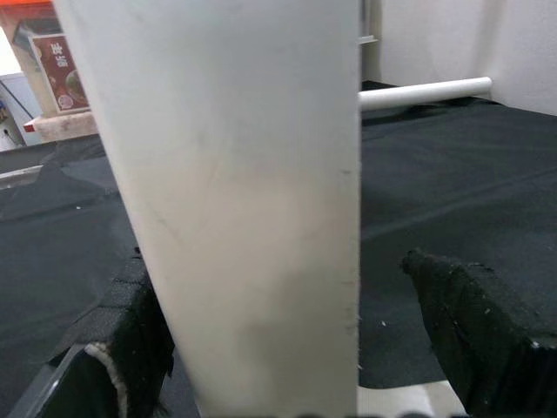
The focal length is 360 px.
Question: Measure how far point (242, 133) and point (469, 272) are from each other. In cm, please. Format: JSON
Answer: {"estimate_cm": 5.9}

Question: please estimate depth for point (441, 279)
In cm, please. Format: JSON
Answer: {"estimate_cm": 8.4}

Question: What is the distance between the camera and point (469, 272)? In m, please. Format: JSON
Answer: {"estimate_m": 0.077}

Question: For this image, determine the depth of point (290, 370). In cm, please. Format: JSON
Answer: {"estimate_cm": 7.0}

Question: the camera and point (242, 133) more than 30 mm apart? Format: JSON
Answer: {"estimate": true}

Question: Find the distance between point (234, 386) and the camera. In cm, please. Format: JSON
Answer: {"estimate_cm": 7.0}

